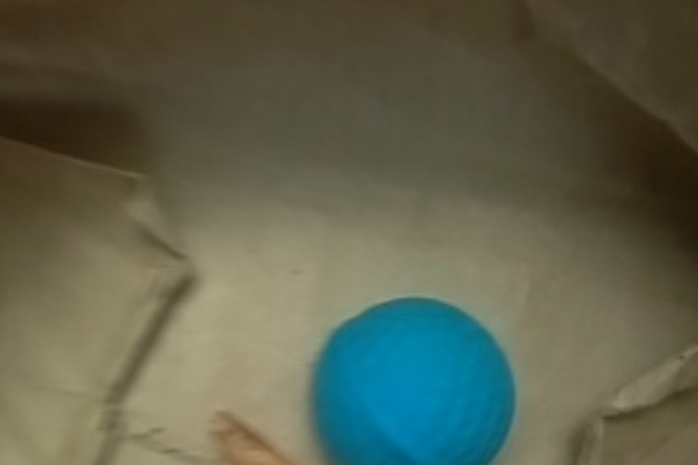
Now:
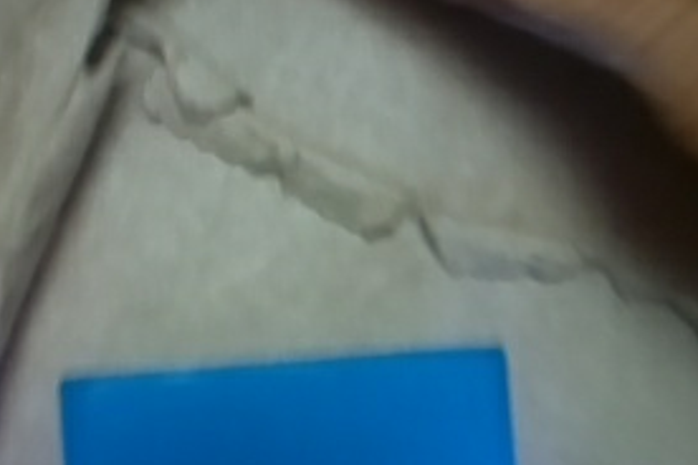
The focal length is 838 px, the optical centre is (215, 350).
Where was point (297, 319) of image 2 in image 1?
out of view
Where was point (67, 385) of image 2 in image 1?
out of view
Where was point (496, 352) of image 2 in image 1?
out of view
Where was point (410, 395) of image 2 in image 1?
out of view
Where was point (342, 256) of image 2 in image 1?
out of view
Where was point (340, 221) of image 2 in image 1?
out of view
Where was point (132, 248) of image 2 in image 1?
out of view
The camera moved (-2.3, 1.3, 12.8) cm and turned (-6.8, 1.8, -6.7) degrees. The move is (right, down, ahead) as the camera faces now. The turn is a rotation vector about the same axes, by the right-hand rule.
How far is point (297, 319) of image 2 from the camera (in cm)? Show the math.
Match in image 1: out of view, so can't triangulate
Depth by eye ≈ 6.7 cm
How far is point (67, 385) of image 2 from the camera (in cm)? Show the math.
Match in image 1: out of view, so can't triangulate
Depth by eye ≈ 5.4 cm
